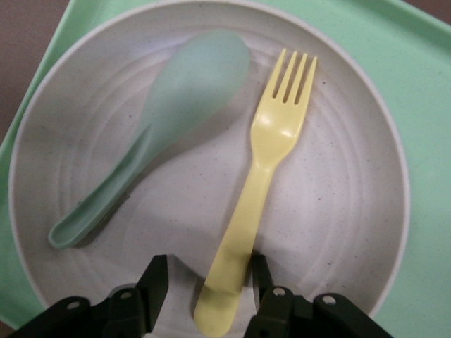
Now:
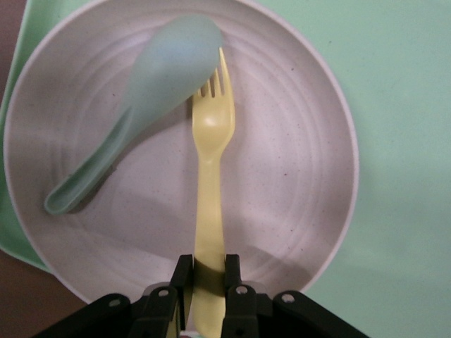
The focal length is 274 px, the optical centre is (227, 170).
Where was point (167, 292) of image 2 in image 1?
on the gripper
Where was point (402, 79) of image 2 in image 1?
[428, 159]
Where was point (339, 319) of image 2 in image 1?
on the gripper
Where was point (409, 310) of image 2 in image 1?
out of view
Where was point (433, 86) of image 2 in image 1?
out of view
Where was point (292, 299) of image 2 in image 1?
on the gripper
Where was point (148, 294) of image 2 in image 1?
on the gripper
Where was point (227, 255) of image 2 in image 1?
on the gripper
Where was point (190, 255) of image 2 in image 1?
on the gripper
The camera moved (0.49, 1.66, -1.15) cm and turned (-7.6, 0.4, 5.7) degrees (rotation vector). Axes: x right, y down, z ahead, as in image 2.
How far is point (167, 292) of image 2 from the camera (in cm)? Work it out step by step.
Same point in image 1: it moves with the camera, so can't triangulate
Estimated depth ≈ 11.6 cm
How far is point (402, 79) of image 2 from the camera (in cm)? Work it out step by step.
Same point in image 1: (428, 159)
Lens distortion: small
With the camera's turn undone = (428, 159) rotated by (7.6, -0.4, -5.7) degrees = (425, 102)
Disparity in x = 425 - 402 = 23 px
Pixels from centre = 425 - 227 = 198 px
Depth = (focal length * move right - pixels from centre * move ahead) / disparity = (274 * 0.49 - 198 * (-1.15)) / 23 = (134.26 - (-227.7)) / 23 = 361.96 / 23 = 15.7 cm
